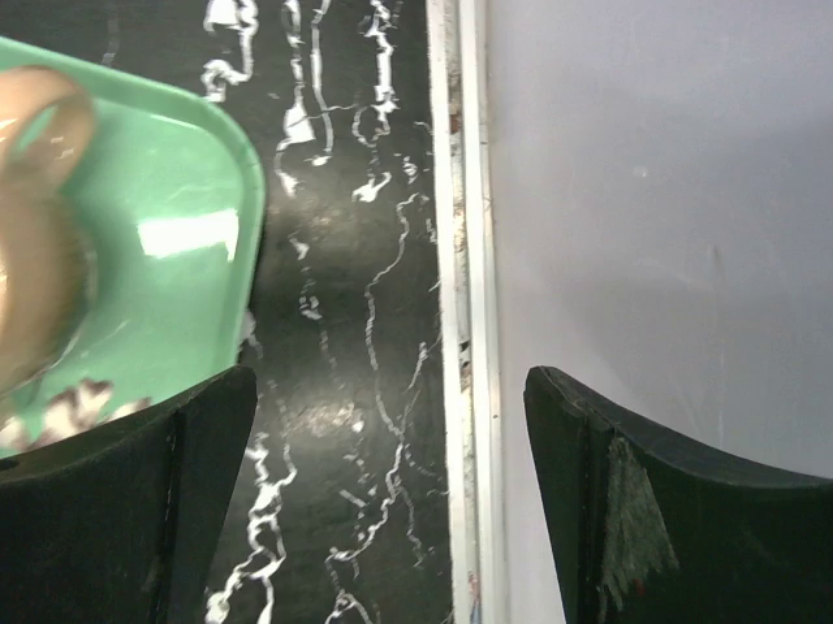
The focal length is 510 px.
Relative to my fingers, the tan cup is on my left.
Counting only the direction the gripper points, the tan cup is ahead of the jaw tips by 5cm.
